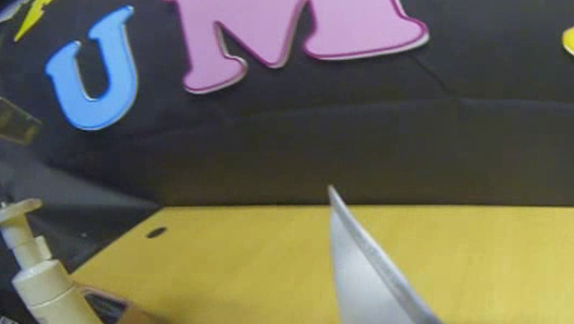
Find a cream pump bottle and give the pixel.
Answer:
(56, 301)

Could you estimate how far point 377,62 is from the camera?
42.6 centimetres

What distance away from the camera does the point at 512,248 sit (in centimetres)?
30.8

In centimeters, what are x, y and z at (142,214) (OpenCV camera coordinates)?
(-41.2, 11.9, 82.8)

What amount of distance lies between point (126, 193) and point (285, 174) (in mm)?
483

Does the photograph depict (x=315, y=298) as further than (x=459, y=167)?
No

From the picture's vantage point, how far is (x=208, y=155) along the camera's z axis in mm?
656

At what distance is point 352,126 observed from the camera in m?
0.490

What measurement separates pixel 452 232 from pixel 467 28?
317 mm

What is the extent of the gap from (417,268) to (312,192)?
285 millimetres

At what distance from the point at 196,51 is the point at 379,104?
0.347 meters

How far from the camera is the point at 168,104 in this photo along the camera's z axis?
2.063 feet

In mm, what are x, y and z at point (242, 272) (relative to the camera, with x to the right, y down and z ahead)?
(-70, 171, 449)

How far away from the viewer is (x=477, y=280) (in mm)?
277

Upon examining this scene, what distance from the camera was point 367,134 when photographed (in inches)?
19.17

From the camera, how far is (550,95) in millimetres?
323

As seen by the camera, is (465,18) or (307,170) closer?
(465,18)

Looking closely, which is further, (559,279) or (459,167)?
(459,167)
